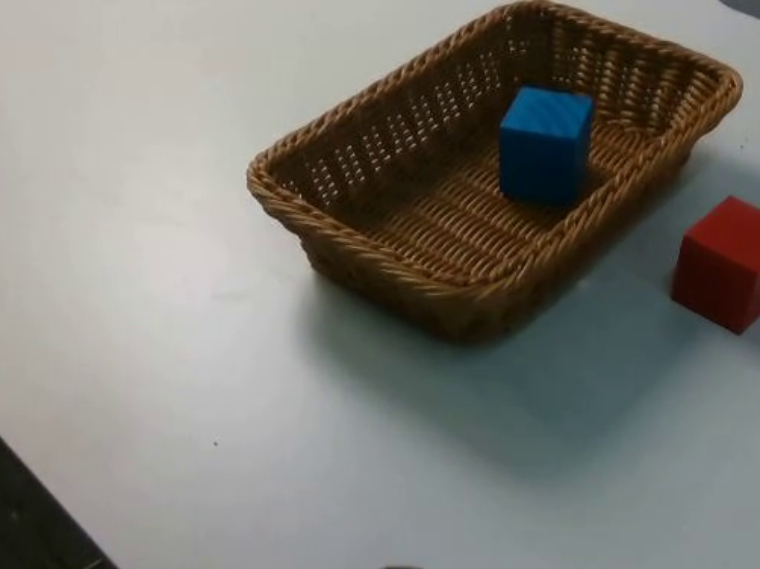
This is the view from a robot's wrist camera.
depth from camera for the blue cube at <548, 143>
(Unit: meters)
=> Roughly 0.578 m
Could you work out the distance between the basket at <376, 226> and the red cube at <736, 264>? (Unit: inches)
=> Roughly 9.0 in
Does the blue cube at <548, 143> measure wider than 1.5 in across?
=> Yes
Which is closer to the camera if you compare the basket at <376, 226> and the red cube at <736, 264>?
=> The red cube
